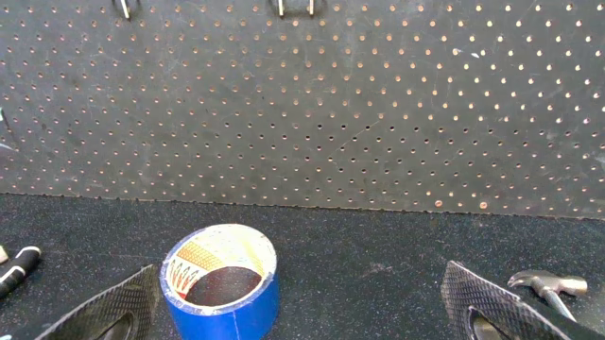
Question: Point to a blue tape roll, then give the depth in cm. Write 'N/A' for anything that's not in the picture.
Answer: (223, 279), 29.0 centimeters

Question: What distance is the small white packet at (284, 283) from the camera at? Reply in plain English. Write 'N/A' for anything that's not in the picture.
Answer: N/A

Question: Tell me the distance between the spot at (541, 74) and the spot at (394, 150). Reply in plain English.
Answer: 14.9 centimeters

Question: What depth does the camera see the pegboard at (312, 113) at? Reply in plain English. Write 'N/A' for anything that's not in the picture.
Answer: Roughly 32.7 centimeters from the viewpoint.

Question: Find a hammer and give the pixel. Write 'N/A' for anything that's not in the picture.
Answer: (548, 282)

